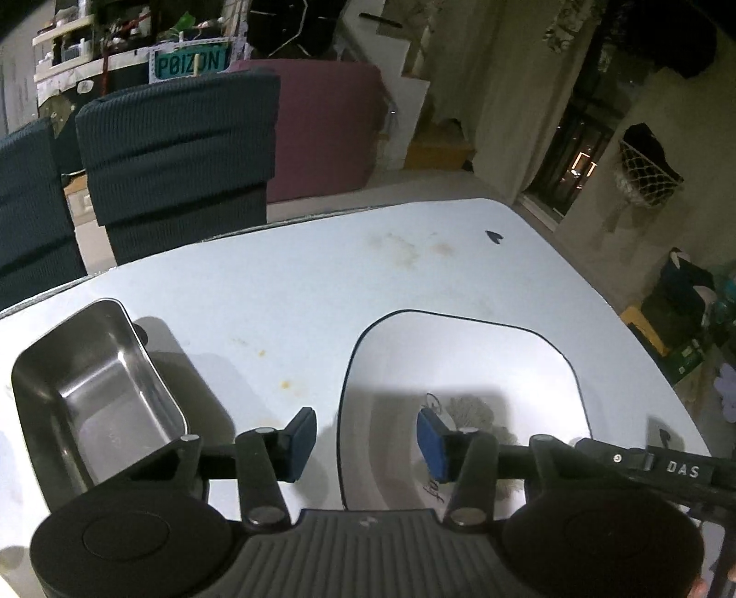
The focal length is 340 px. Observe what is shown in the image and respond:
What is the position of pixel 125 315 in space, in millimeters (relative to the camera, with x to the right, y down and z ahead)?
(-154, -15, 181)

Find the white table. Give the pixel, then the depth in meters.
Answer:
(322, 285), 0.284 meters

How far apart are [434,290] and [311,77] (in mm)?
1471

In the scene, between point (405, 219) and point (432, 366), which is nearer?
point (432, 366)

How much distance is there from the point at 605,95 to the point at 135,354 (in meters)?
2.620

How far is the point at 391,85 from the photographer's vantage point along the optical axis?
61.90 inches

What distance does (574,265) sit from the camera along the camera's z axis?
195.6 cm

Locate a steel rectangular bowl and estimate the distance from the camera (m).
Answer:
(92, 396), 0.185 m

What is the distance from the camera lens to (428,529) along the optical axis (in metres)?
0.060

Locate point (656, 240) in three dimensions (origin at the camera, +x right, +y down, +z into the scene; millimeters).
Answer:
(1656, -565, 1392)

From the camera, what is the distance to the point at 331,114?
1418 mm

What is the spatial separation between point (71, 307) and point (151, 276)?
8.2 cm

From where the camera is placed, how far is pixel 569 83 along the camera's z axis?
1.496 metres

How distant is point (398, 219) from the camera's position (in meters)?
0.367

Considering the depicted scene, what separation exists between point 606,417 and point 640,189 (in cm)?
148.4

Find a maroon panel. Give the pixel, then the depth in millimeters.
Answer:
(331,124), 1463 millimeters

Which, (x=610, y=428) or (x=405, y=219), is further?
(x=405, y=219)

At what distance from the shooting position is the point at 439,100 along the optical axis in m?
1.979

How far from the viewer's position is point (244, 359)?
0.749ft

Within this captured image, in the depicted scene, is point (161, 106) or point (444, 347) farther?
point (161, 106)
